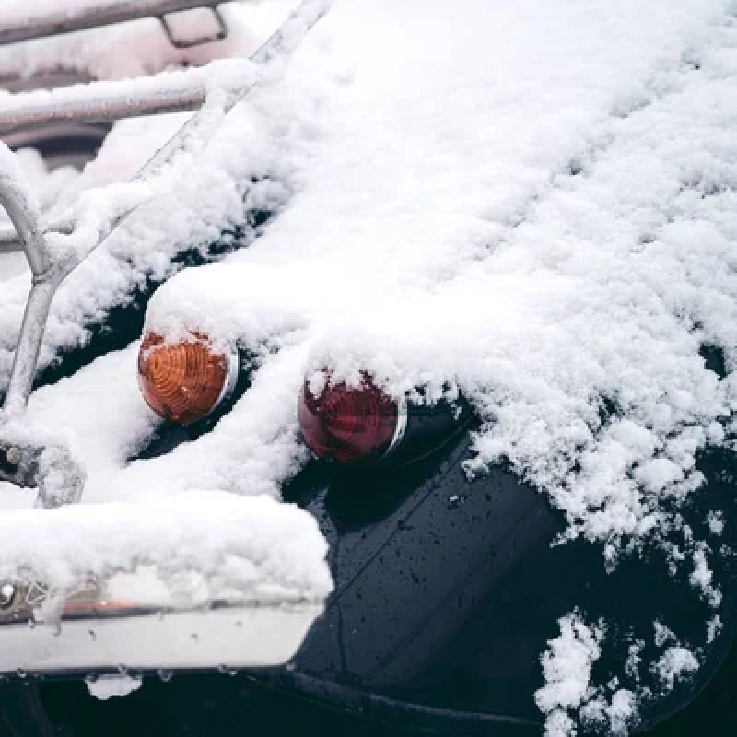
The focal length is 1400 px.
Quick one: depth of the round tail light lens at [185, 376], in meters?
The round tail light lens at [185, 376] sits about 0.95 meters away.

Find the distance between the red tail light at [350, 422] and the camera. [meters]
The red tail light at [350, 422] sits about 0.89 meters away.

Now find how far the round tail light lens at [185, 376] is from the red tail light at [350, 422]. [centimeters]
Close to 13 centimeters.

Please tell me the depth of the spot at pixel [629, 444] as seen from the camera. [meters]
Approximately 0.94 meters.

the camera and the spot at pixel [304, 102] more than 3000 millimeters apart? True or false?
False.

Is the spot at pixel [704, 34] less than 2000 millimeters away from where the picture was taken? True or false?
True.

